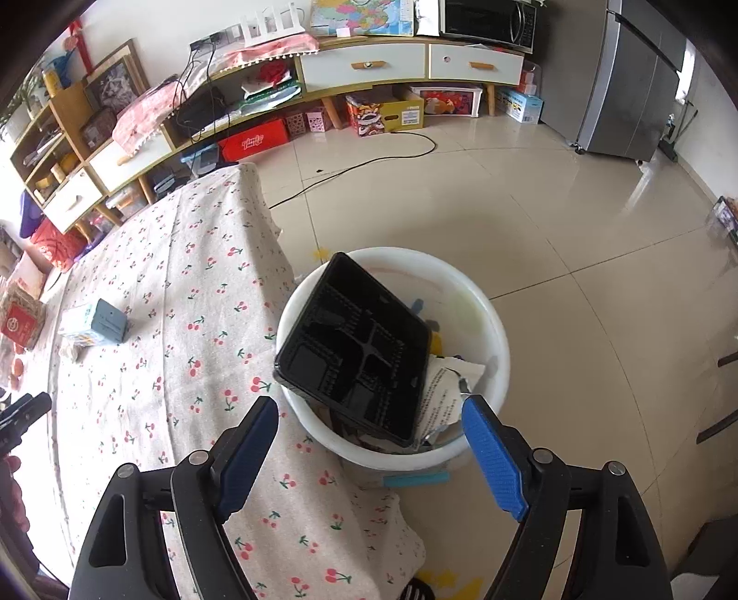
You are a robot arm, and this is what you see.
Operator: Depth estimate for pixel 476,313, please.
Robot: Approx. 24.6 cm
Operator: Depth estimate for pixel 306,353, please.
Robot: Approx. 17.4 cm
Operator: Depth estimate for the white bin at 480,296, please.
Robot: Approx. 23.9 cm
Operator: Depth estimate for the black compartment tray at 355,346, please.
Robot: Approx. 20.0 cm
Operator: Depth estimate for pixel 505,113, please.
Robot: Approx. 103.8 cm
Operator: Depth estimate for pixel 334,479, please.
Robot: Approx. 17.7 cm
